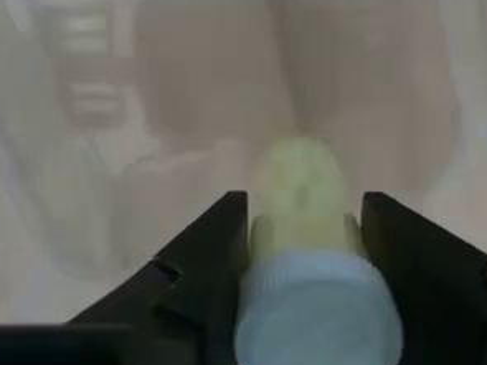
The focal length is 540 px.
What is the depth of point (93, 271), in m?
0.152
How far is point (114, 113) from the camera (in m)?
0.138
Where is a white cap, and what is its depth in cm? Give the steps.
Location: (321, 331)
Opposite edges: (238, 325), (401, 334)
Size in the image = sqrt((401 - 238)^2 + (334 - 325)^2) = 163 px
Real size: about 2.3 cm
Distance = focal length * real size / size in the image = 540 * 2.3 / 163 = 7.6 cm
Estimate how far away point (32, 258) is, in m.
0.149
